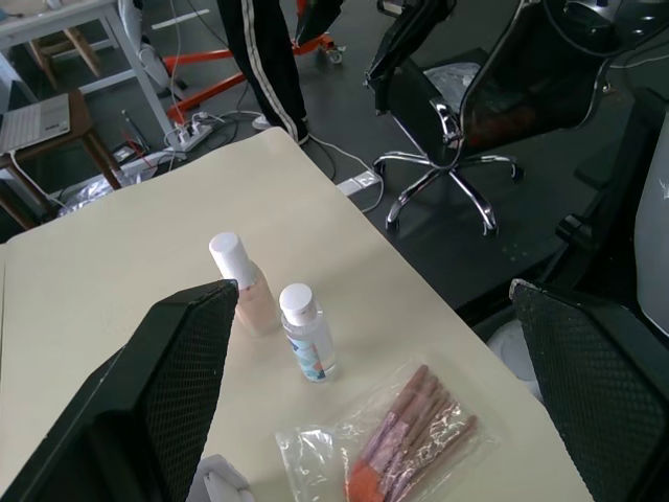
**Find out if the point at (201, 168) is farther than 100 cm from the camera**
No

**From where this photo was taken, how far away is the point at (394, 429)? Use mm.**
Roughly 296 mm from the viewpoint.

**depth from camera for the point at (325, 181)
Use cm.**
That's 50.2 cm.

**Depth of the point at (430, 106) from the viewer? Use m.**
Around 1.085 m.

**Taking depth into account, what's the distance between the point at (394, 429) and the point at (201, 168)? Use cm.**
My estimate is 42.8 cm.

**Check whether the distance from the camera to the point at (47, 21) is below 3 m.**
Yes

